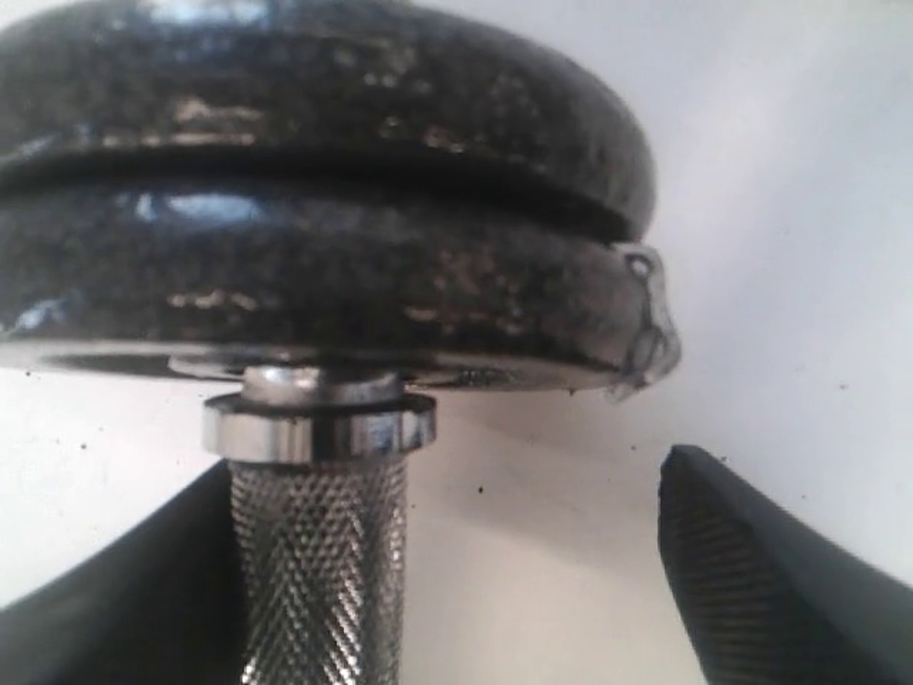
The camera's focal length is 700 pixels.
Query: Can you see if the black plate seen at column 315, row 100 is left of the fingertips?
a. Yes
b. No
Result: a.
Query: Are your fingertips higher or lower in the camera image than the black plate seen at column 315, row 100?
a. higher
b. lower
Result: b.
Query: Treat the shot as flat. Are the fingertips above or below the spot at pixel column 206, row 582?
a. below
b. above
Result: b.
